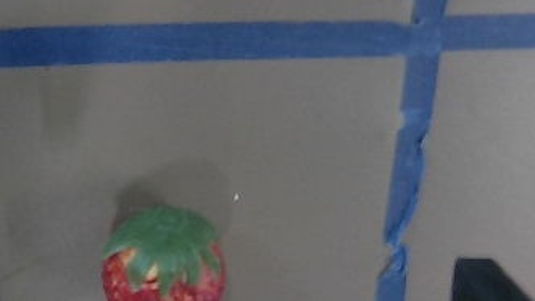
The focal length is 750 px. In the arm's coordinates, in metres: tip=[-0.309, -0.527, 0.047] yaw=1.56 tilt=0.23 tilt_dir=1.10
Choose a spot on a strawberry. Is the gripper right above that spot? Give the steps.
Strawberry: at (163, 271)
Going straight down, the gripper lands at: (185, 208)
Error right in the image ≈ -0.008 m
Error up in the image ≈ -0.010 m
Image right, in the arm's axes = (cos(yaw), sin(yaw)) = (cos(1.56), sin(1.56)) = (0.011, 1.000)
Image up, in the arm's axes = (-sin(yaw), cos(yaw)) = (-1.000, 0.011)
Move = error right × image right + error up × image up = -0.008 × (0.011, 1.000) + (-0.010) × (-1.000, 0.011) = (0.010, -0.008) m
Target = tip + move = (-0.309, -0.527) + (0.010, -0.008) = (-0.299, -0.535) m
Distance to move = √(0.010² + (-0.008)²) = 0.013 m
Lined up (within 0.02 m)? 0.013 < 0.02, so yes
